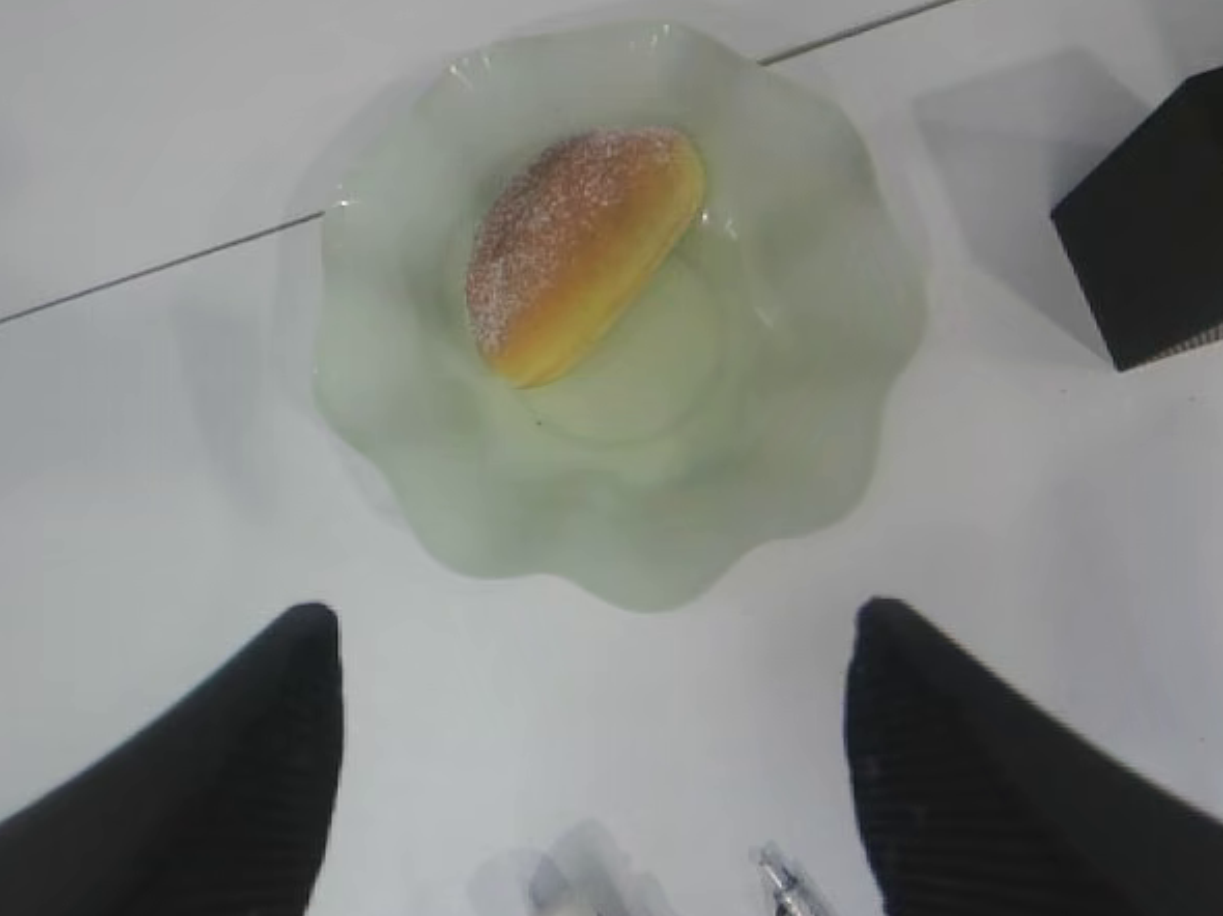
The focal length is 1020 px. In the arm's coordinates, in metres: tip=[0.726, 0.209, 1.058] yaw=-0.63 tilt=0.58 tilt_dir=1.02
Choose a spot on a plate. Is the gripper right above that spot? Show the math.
Plate: pixel (782, 440)
Going straight down, the gripper lands at: (621, 637)
Error right in the picture ≈ 0.062 m
Error up in the picture ≈ 0.074 m
Picture right, in the arm's axes = (cos(yaw), sin(yaw)) = (cos(-0.63), sin(-0.63)) = (0.808, -0.589)
Picture up, in the arm's axes = (-sin(yaw), cos(yaw)) = (0.589, 0.808)
Move = error right × picture right + error up × picture up = 0.062 × (0.808, -0.589) + 0.074 × (0.589, 0.808) = (0.094, 0.023) m
Target = tip + move = (0.726, 0.209) + (0.094, 0.023) = (0.820, 0.232) m
Distance to move = √(0.094² + 0.023²) = 0.097 m
Lined up (within 0.02 m)? 0.097 ≥ 0.02, so no
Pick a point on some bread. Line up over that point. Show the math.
Bread: pixel (581, 251)
Going straight down, the gripper lands at: (621, 637)
Error right in the picture ≈ -0.013 m
Error up in the picture ≈ 0.134 m
Picture right, in the arm's axes = (cos(yaw), sin(yaw)) = (cos(-0.63), sin(-0.63)) = (0.808, -0.589)
Picture up, in the arm's axes = (-sin(yaw), cos(yaw)) = (0.589, 0.808)
Move = error right × picture right + error up × picture up = -0.013 × (0.808, -0.589) + 0.134 × (0.589, 0.808) = (0.068, 0.116) m
Target = tip + move = (0.726, 0.209) + (0.068, 0.116) = (0.794, 0.325) m
Distance to move = √(0.068² + 0.116²) = 0.134 m
Lined up before moving (within 0.02 m)? 0.134 ≥ 0.02, so no
